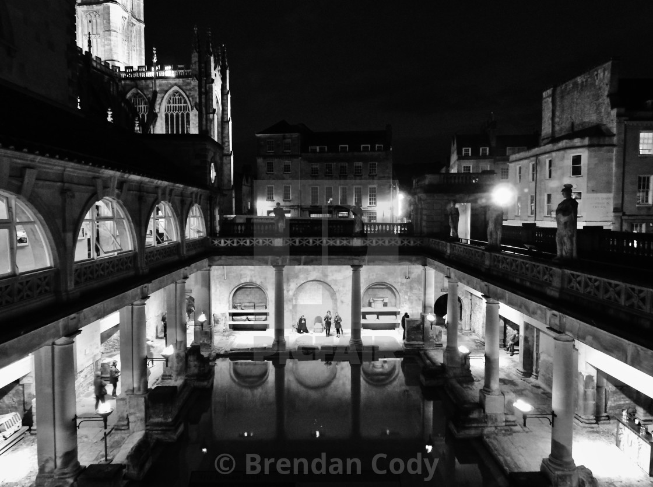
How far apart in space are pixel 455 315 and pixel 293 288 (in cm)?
1252

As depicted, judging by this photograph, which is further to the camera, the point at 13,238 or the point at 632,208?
the point at 632,208

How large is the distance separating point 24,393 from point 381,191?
42.6 metres

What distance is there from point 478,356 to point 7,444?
71.8 ft

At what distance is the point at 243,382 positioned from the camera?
20.7 metres

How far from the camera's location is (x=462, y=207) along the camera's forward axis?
2808 cm

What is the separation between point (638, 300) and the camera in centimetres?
816

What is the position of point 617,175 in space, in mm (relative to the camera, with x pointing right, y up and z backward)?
(20227, 4747, -29234)

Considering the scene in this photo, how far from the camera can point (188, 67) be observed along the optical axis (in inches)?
1940

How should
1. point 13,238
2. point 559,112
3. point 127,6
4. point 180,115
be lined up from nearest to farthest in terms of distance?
point 13,238, point 559,112, point 180,115, point 127,6

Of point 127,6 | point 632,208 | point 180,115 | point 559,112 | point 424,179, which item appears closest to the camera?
point 424,179

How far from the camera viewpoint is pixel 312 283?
30.3 metres

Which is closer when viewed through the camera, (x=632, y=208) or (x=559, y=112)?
(x=632, y=208)

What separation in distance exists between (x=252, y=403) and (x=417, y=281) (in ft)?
52.2

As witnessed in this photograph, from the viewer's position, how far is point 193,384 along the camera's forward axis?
20078mm

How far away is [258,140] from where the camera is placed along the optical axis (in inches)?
2067

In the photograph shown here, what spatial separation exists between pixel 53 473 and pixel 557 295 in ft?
46.7

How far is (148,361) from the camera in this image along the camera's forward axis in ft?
73.2

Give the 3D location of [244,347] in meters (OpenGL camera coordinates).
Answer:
(-5.07, -6.42, -25.83)

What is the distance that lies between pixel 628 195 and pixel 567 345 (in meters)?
23.7

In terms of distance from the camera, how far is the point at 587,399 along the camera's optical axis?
1633cm

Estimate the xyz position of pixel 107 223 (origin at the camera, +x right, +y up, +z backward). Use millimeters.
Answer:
(-11099, 1035, -21297)

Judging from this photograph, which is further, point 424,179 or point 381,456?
point 424,179
